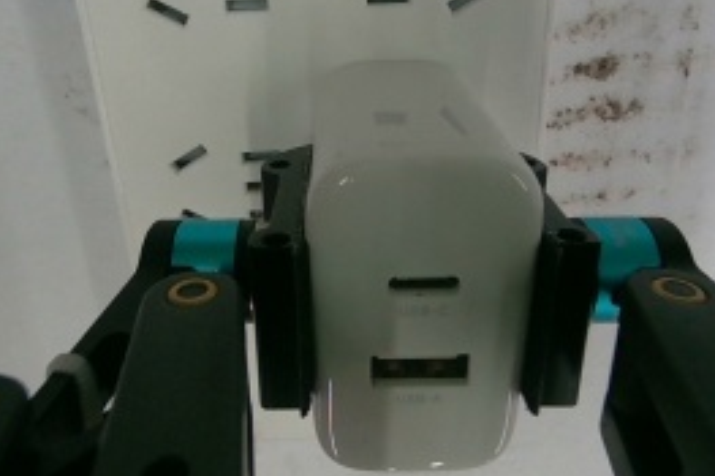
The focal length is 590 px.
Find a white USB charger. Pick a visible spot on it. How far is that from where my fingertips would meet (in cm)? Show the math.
Where the fingertips would meet: at (383, 194), depth ≈ 11.2 cm
White USB charger: at (428, 270), depth ≈ 7.4 cm
Forward = object depth - fingertip depth = 7.4 - 11.2 = -3.8 cm
Right of the fingertips ≈ 0.3 cm
Down from the fingertips ≈ 0.7 cm
Straight-line distance = √(forward² + right² + down²) = √((-3.8)² + 0.3² + 0.7²) = 3.9 cm
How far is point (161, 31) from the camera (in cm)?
10.7
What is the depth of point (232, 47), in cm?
10.8
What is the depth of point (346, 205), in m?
0.071
